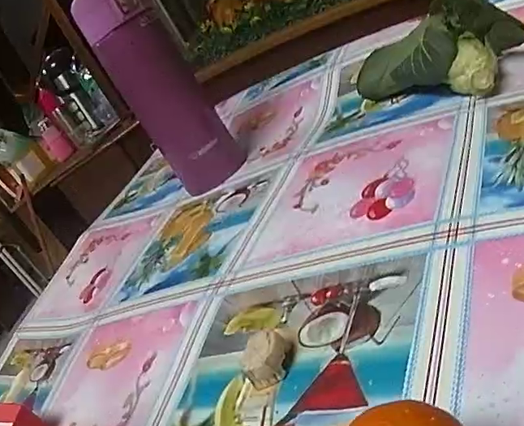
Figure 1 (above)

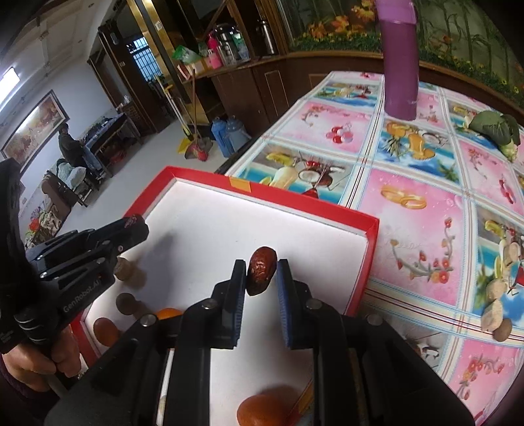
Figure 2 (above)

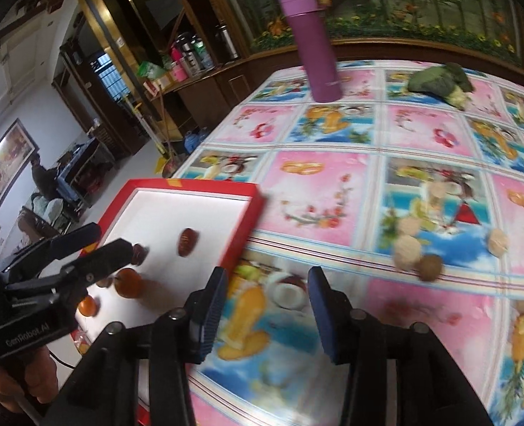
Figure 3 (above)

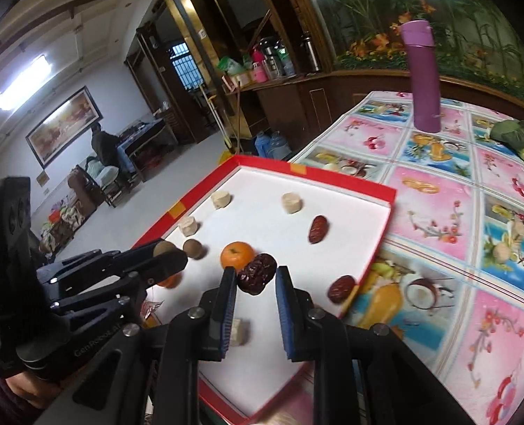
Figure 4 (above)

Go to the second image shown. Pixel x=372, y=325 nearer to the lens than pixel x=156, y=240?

Yes

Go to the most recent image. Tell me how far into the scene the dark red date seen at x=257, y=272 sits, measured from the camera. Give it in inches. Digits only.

4.9

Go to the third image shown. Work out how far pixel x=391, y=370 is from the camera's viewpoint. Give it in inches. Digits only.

3.9

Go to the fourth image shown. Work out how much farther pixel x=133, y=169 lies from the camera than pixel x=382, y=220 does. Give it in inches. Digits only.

106.7

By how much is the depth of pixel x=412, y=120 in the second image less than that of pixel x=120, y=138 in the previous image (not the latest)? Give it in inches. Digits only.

105.9

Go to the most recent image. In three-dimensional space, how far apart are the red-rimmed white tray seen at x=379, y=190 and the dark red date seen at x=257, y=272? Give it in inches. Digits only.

6.8

